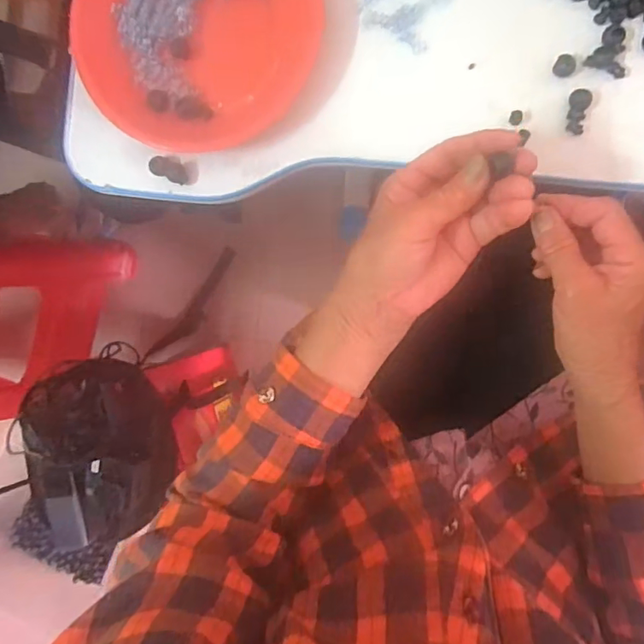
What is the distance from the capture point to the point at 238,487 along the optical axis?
365 mm

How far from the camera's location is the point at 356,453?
0.41 metres

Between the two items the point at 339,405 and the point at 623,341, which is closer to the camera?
the point at 623,341

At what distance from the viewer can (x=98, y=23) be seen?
0.39 meters

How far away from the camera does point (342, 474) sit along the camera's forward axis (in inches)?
16.29

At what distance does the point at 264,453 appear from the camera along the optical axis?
35.7 cm

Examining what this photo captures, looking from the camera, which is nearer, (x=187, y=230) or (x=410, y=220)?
(x=410, y=220)

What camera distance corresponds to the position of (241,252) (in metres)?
1.08

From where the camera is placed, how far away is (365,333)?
337 mm

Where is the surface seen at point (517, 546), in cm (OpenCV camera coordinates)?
(13.6, 15.3, 34.9)

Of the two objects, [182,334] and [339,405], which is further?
[182,334]

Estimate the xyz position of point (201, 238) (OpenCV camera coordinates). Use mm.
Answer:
(-325, -233, 1397)

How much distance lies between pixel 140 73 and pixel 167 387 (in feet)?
1.66

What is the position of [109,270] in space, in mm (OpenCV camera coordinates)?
(-425, -109, 1051)

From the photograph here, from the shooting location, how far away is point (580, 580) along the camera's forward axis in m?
0.36

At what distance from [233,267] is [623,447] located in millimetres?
873

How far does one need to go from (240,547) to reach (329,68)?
0.36 metres

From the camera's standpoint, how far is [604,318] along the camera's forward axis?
0.30 meters

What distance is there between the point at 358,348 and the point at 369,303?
35mm

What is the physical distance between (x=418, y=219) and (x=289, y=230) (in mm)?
788

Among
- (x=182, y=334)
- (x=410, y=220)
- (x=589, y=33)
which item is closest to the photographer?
(x=410, y=220)

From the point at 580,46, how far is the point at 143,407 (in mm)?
687

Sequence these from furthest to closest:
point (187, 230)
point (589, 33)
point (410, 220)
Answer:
point (187, 230) > point (589, 33) > point (410, 220)
